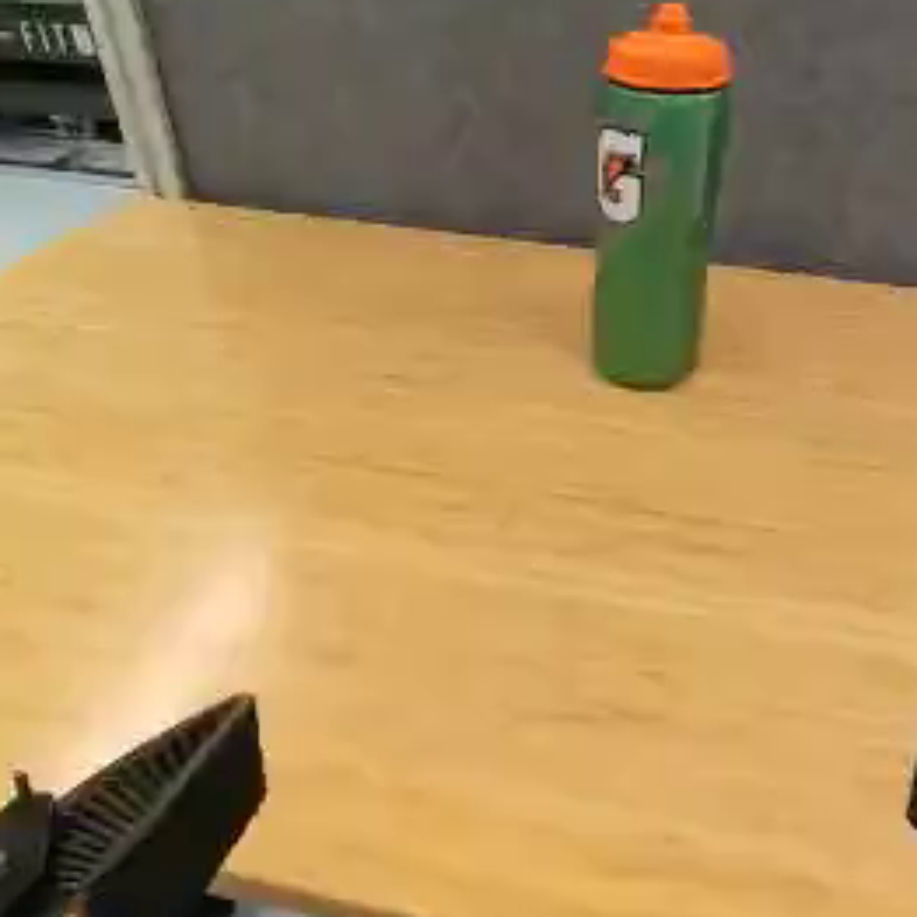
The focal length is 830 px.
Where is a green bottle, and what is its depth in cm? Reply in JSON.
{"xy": [666, 85], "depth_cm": 44.3}
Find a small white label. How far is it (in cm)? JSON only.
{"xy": [617, 148], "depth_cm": 47.0}
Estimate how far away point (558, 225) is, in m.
0.765
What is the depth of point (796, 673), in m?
0.382
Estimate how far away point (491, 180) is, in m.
0.753
